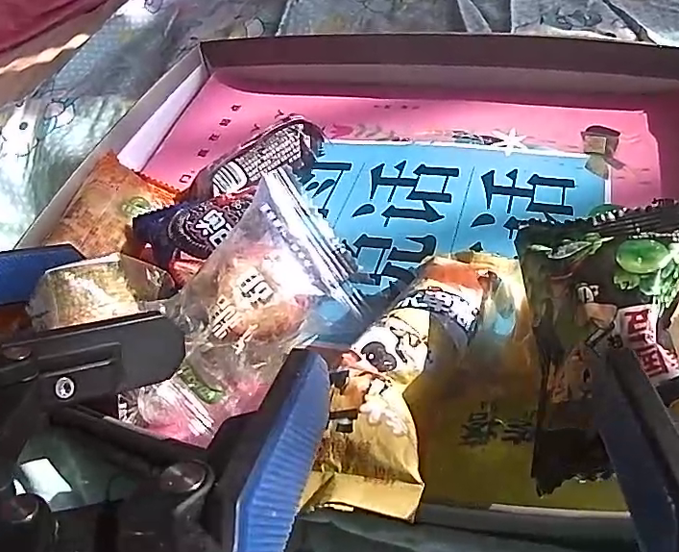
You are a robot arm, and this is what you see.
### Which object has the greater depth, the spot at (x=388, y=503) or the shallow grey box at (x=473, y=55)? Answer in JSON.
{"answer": "shallow grey box at (x=473, y=55)"}

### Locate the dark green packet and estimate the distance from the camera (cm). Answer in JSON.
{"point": [608, 286], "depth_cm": 12.7}

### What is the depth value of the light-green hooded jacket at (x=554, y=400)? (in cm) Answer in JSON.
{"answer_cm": null}

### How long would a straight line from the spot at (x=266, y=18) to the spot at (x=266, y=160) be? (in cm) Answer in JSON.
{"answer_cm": 19.4}

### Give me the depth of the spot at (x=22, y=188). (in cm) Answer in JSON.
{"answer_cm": 32.2}

